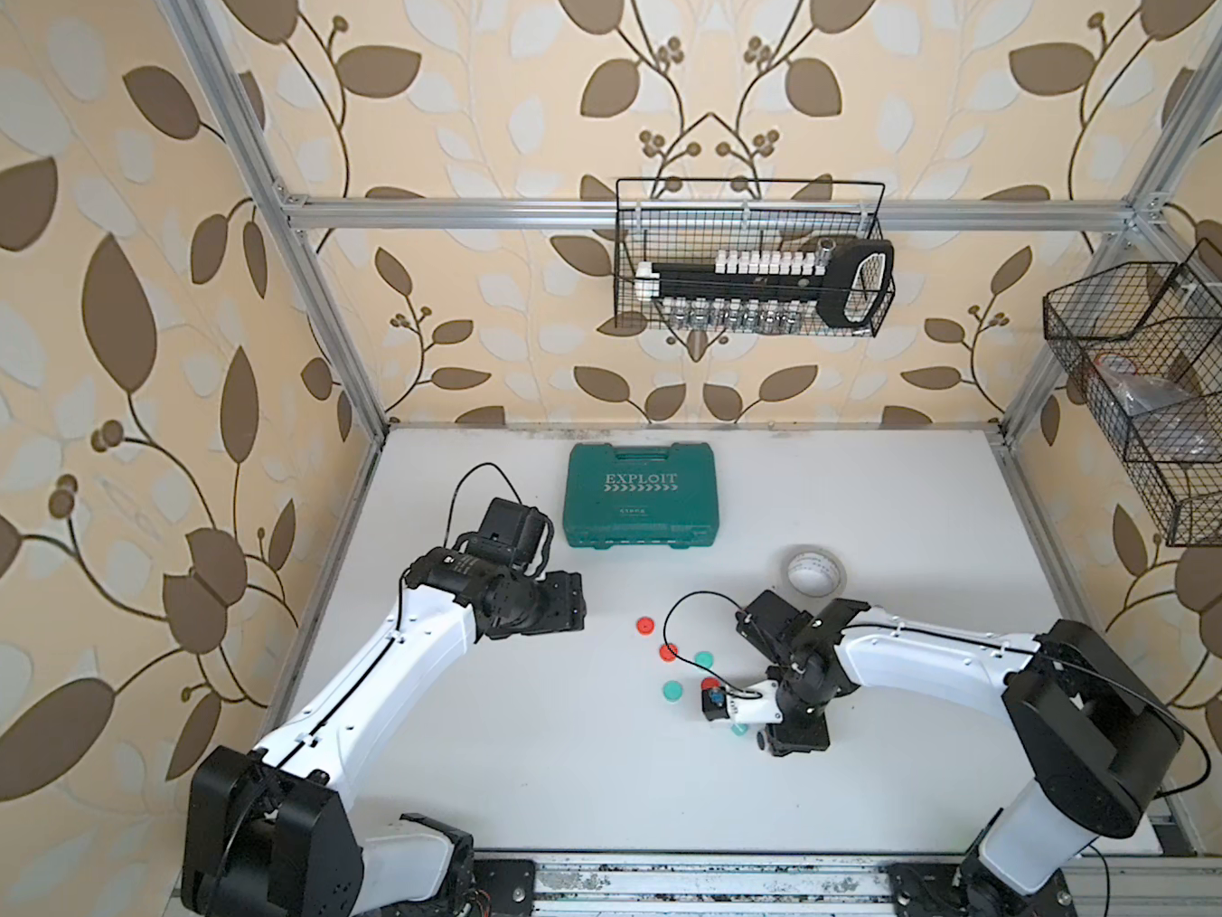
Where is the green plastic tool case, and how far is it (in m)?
(668, 496), 1.075 m
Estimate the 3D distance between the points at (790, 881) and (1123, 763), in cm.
43.9
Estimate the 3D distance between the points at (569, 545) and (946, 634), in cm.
62.6
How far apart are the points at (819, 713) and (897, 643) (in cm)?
21.1
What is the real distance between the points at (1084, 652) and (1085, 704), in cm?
6.2
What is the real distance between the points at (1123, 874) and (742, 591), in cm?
56.3
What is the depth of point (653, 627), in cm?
97.2
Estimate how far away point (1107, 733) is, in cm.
47.9
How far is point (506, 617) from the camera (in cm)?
62.1
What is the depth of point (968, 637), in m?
0.55
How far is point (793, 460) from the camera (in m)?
1.17
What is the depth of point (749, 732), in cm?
87.7
